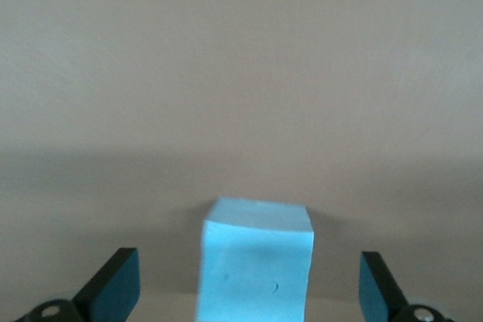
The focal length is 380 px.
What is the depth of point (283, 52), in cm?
23.4
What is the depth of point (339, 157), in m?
0.235
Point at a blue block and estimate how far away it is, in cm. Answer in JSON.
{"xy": [256, 267], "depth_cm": 18.1}
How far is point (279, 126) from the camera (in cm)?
23.5
